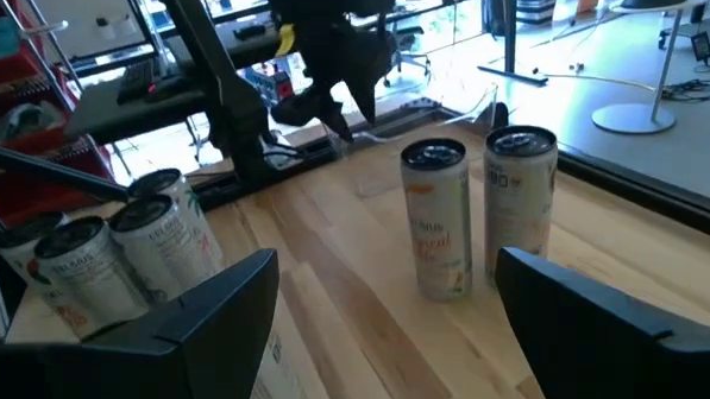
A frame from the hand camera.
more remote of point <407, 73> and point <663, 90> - Point <407, 73>
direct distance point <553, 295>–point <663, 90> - 3.1 m
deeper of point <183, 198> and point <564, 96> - Point <564, 96>
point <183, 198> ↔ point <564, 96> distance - 2.9 m
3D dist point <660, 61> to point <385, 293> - 3.5 m
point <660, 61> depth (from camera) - 2.8 m
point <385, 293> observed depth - 0.4 m
